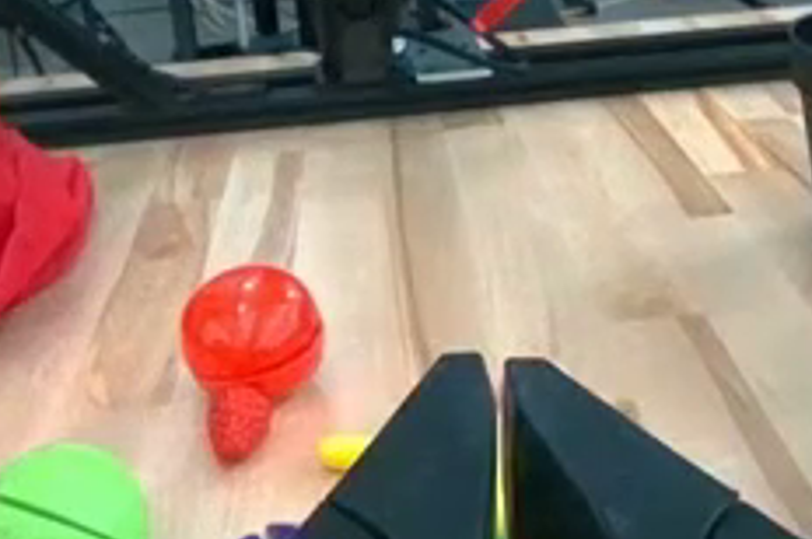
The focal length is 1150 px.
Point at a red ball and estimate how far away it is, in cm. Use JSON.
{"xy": [253, 330], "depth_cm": 42.6}
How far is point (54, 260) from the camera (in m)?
0.53
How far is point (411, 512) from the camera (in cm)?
7.3
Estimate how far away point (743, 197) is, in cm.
57.9
